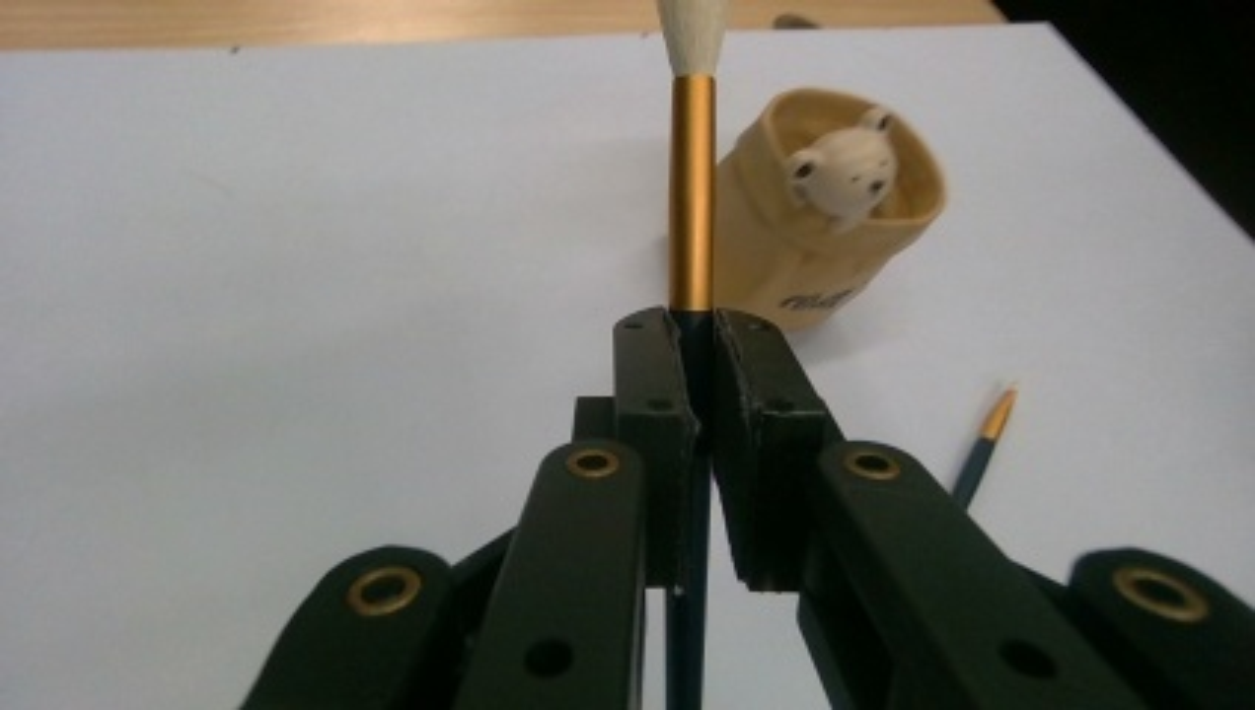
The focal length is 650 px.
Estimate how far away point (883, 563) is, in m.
0.058
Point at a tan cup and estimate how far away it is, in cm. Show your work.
Location: (794, 270)
Opposite edges: (737, 139), (871, 273)
Apparent size = sqrt((871 - 737)**2 + (273 - 139)**2) = 190 px
True size ~ 7.0 cm
Distance from the camera = focal length * true size / apparent size = 650 * 7.0 / 190 = 23.9 cm
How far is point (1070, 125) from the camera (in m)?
0.460
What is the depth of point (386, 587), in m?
0.059
